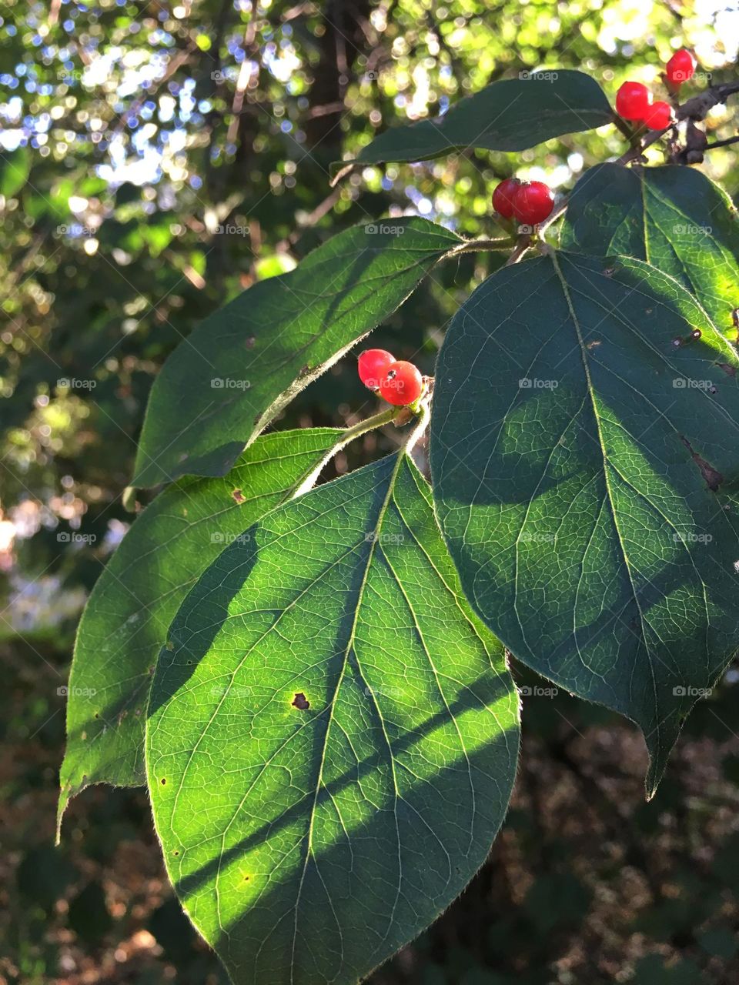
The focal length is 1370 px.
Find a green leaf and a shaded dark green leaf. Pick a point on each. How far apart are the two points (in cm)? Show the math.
Green leaf: at (160, 596), depth: about 19.4 cm
Shaded dark green leaf: at (278, 345), depth: about 19.3 cm
Gap across the image: about 3.9 cm
Depth gap = 19.4 - 19.3 = 0.1 cm
Straight-line distance = sqrt(gap across the image^2 + depth gap^2) = sqrt(3.9^2 + 0.1^2) = 3.9 cm
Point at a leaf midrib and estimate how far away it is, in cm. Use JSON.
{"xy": [610, 492], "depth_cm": 16.2}
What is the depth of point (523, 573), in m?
0.157
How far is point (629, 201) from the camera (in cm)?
20.3
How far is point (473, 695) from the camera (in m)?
0.167
